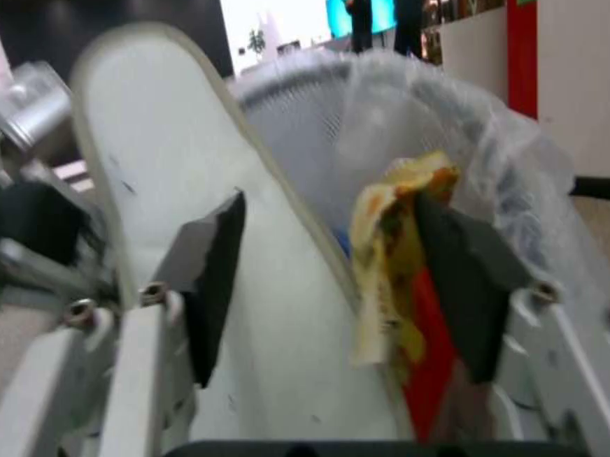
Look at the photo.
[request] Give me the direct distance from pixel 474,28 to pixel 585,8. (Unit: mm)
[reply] Estimated: 458 mm.
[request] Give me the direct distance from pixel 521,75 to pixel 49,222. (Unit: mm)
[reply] Estimated: 1442 mm.
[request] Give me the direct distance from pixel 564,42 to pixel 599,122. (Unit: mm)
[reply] Estimated: 200 mm.
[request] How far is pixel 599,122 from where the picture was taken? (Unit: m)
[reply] 0.951 m, roughly.
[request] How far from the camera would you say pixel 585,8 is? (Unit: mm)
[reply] Maybe 907 mm.
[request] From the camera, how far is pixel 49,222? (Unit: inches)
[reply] Pixel 49,222 sits about 5.5 in away.
